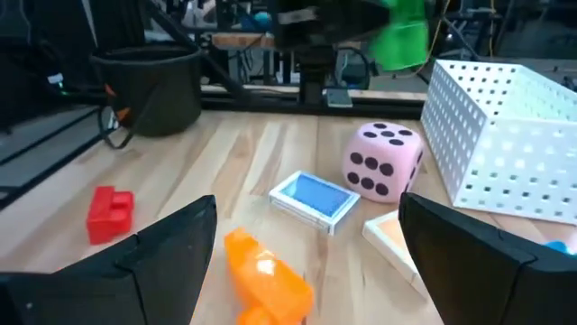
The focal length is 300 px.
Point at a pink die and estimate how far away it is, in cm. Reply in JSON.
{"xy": [383, 153], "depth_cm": 33.6}
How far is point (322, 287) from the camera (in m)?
0.27
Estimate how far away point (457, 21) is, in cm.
344.6
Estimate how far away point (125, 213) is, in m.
0.31
